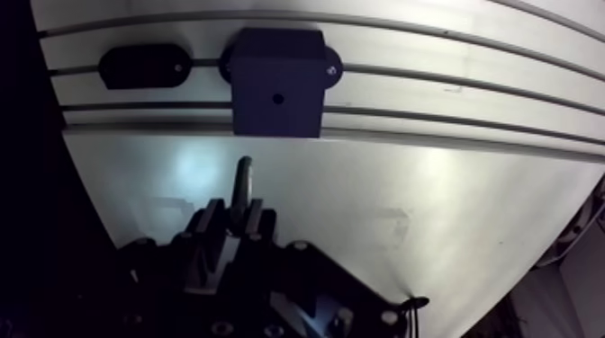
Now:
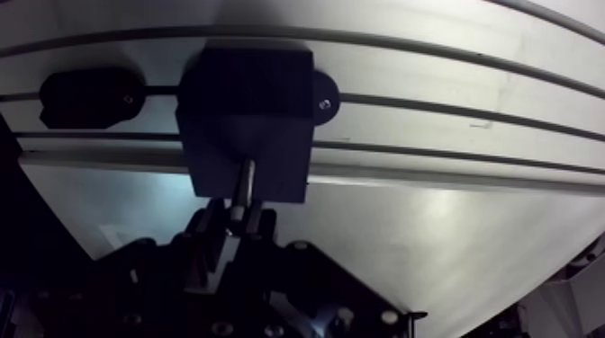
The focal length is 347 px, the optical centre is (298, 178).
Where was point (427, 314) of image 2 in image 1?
[428, 300]
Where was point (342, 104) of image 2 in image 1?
[344, 73]
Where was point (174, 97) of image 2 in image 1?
[216, 68]
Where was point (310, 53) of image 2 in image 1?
[320, 32]
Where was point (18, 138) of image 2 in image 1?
[64, 112]
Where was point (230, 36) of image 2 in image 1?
[262, 19]
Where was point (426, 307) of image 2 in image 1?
[427, 292]
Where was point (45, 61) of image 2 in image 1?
[108, 37]
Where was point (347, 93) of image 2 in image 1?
[347, 62]
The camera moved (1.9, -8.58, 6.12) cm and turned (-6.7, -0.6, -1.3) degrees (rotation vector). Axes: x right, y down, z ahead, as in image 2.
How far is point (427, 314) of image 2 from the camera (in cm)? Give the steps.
Same point in image 1: (428, 300)
Lens distortion: too large to triangulate
Depth by eye ~ 60.5 cm
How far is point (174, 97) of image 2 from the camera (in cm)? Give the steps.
Same point in image 1: (216, 68)
Lens distortion: too large to triangulate
Depth by eye ~ 24.9 cm
